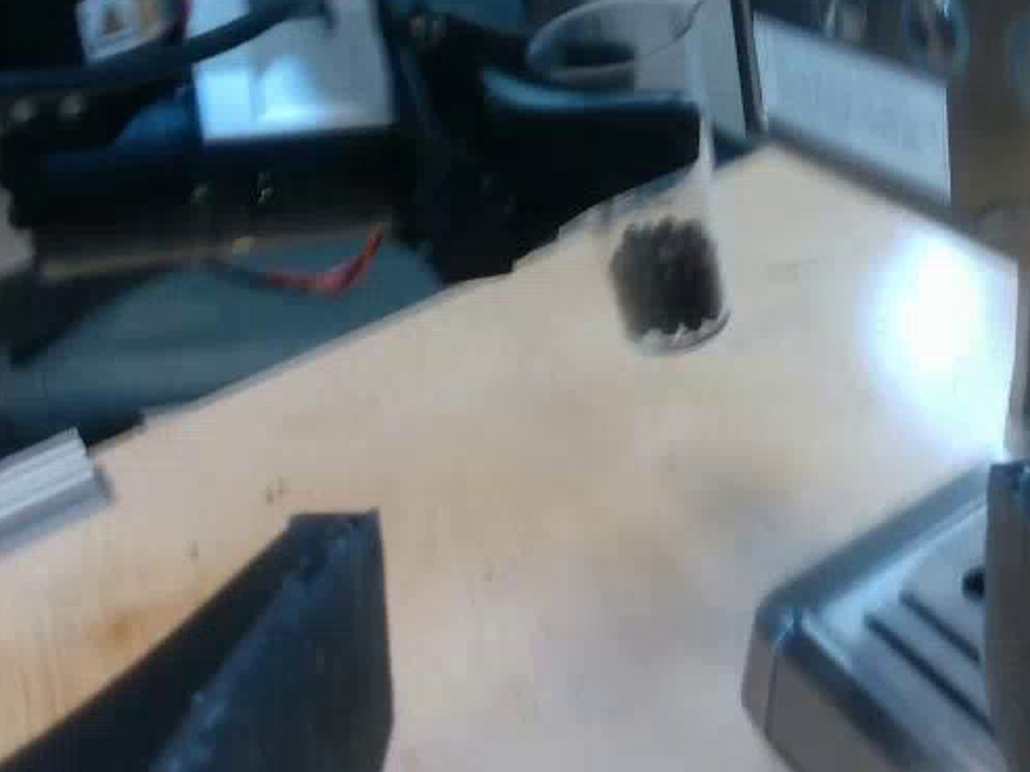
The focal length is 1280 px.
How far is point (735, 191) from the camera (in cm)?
81.0
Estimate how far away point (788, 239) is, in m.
0.751
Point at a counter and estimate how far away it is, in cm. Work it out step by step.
Pixel: (507, 480)
Edges: (101, 461), (966, 461)
Apparent span = 966 - 101 = 865 px
Physical span ≈ 43.3 cm
Depth = focal length × physical span / apparent span = 1280 × 43.3 / 865 = 64.1 cm
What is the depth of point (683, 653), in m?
0.500
